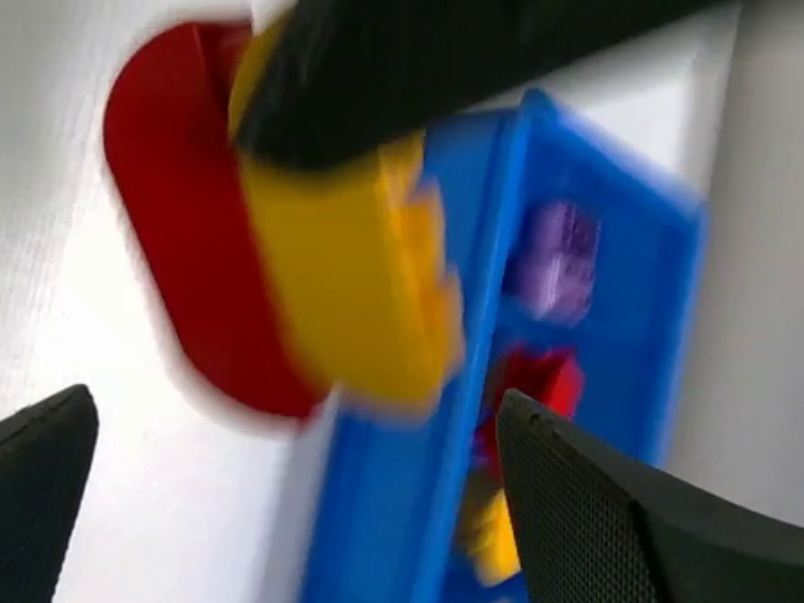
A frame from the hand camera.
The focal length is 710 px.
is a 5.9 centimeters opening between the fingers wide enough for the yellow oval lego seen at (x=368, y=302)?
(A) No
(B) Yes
B
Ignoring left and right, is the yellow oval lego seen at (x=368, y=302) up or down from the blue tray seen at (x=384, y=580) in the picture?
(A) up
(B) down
A
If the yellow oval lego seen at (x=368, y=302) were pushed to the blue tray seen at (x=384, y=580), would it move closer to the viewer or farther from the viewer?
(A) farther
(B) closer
A
